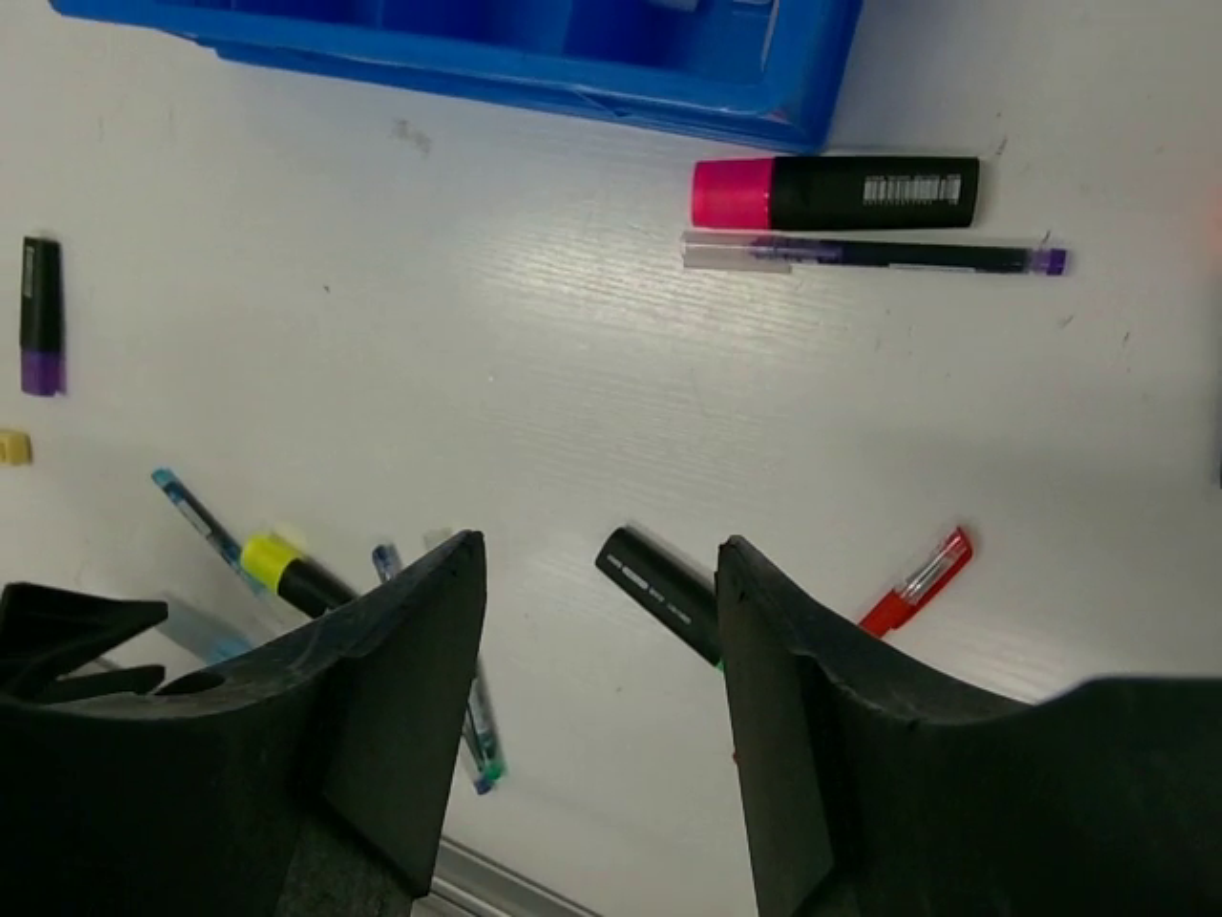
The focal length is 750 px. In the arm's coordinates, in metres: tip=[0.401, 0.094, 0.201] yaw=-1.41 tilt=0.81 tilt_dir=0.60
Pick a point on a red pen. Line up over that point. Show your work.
Red pen: at (927, 581)
Where the gripper would land: (797, 438)
Gap right in the image ≈ 0.054 m
Gap up in the image ≈ -0.053 m
Image right, in the arm's axes = (cos(yaw), sin(yaw)) = (cos(-1.41), sin(-1.41)) = (0.160, -0.987)
Image up, in the arm's axes = (-sin(yaw), cos(yaw)) = (0.987, 0.160)
Move = gap right × image right + gap up × image up = 0.054 × (0.160, -0.987) + (-0.053) × (0.987, 0.160) = (-0.044, -0.062) m
Goal = tip + move = (0.401, 0.094) + (-0.044, -0.062) = (0.357, 0.032) m
Length of the move = √((-0.044)² + (-0.062)²) = 0.076 m
Lined up before the move (within 0.02 m)? 0.076 ≥ 0.02, so no
